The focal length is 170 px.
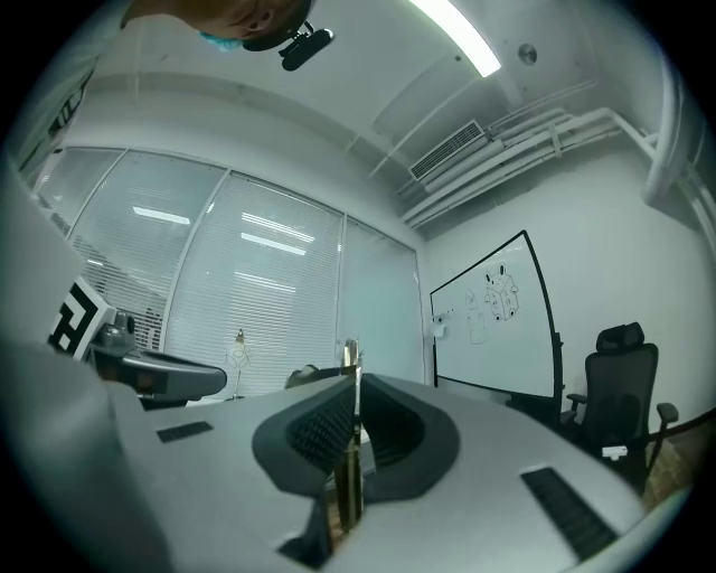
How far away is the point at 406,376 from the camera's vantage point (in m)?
1.518

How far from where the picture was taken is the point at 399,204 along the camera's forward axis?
2.215 meters

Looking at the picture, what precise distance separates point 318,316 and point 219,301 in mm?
645

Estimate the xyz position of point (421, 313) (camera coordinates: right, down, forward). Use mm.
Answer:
(716, 303, 1886)

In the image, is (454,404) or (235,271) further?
(235,271)

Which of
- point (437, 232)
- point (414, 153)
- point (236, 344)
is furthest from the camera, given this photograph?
point (437, 232)

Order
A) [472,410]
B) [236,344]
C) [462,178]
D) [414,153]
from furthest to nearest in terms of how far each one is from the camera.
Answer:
[414,153], [462,178], [236,344], [472,410]

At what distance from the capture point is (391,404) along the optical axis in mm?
79

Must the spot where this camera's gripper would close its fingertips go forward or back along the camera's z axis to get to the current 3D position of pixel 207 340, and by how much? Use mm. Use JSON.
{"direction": "forward", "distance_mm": 628}

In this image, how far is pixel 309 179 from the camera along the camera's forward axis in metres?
1.410

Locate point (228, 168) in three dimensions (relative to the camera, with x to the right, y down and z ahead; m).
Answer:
(-1.026, -0.939, 0.963)

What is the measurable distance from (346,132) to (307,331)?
89.76 inches

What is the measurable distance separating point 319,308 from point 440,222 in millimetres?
2056

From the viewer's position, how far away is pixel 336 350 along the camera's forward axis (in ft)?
3.895

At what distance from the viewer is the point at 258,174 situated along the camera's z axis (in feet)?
3.608

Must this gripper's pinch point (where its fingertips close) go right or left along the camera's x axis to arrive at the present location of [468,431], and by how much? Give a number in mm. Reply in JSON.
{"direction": "right", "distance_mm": 46}

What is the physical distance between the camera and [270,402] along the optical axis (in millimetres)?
64

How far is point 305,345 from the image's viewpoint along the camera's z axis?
1075 millimetres

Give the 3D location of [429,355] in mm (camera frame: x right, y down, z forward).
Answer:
(771, 749, 1726)

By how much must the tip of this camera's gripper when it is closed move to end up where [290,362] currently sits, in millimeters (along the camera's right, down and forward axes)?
(-435, 421, 878)

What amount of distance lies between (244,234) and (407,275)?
1.648 metres

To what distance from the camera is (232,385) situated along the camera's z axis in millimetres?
748

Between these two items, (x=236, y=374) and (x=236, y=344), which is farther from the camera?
(x=236, y=374)

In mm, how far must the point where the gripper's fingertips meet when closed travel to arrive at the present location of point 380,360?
1423

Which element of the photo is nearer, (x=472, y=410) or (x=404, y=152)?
(x=472, y=410)

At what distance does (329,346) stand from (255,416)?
3.907 feet

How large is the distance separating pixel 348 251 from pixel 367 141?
4.593 ft
